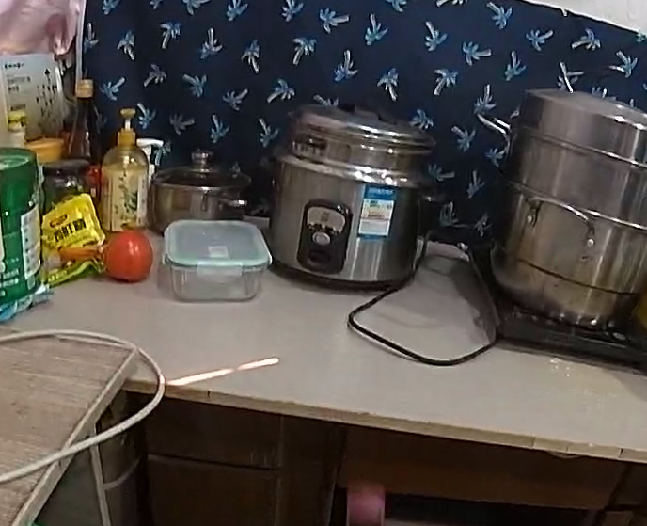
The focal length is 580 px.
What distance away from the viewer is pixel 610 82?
1011mm

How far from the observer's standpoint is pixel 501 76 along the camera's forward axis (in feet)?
3.39

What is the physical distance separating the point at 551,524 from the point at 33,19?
133.9 cm

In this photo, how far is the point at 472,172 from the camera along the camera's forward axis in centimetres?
113.6

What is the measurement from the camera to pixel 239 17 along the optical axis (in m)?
1.05

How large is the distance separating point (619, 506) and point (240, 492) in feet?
1.99

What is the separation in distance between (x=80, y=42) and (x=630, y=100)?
1.11 m

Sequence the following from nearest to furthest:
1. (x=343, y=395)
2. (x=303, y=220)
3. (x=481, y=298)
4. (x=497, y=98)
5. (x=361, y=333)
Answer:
(x=343, y=395)
(x=361, y=333)
(x=303, y=220)
(x=481, y=298)
(x=497, y=98)

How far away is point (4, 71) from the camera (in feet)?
2.87

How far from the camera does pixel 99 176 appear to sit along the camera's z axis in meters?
0.96

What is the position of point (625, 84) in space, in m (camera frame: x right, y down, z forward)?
(0.582, -0.388, 1.009)

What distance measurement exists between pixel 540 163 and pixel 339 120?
11.56 inches

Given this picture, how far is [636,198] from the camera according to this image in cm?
72.4

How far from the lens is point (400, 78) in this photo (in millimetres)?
1059

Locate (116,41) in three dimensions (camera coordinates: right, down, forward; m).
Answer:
(-0.423, -0.474, 1.085)

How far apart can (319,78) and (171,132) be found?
1.056 feet

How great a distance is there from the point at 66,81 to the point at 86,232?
44.6 cm

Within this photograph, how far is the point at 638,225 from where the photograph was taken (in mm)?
731

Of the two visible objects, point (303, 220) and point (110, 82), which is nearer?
point (303, 220)

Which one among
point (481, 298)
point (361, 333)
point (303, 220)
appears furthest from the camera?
point (481, 298)

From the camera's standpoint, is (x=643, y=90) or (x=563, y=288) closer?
(x=563, y=288)

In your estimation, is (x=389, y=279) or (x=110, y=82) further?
(x=110, y=82)

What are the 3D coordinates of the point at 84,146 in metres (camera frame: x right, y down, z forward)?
(-0.431, -0.229, 0.982)
